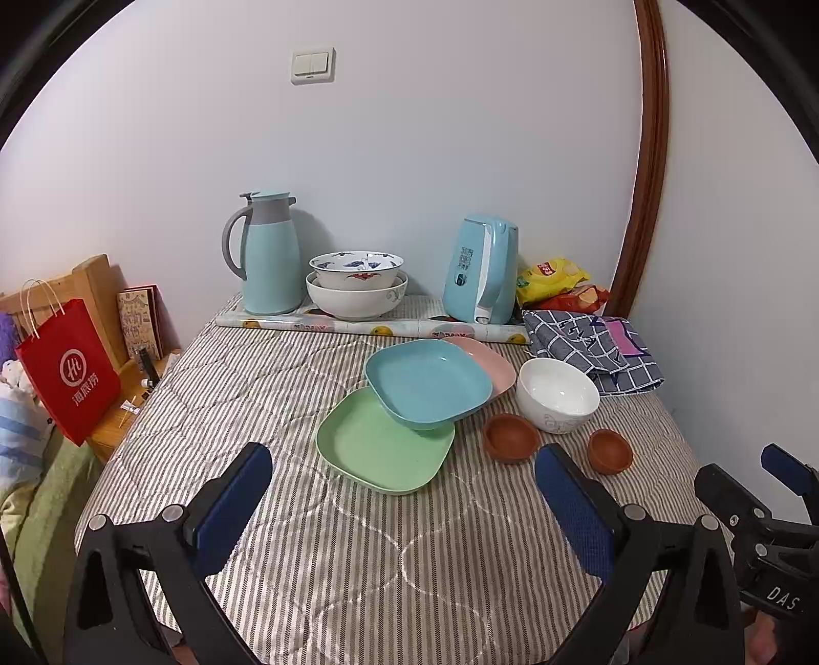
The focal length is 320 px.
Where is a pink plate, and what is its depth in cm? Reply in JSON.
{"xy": [493, 363], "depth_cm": 48.5}
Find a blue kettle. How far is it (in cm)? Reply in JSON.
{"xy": [268, 268], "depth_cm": 53.8}
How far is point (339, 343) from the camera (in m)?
0.531
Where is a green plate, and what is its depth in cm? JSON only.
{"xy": [385, 456], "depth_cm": 34.8}
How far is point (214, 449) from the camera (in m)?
0.327
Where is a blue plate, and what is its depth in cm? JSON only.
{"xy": [428, 384], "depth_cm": 40.4}
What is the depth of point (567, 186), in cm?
58.0
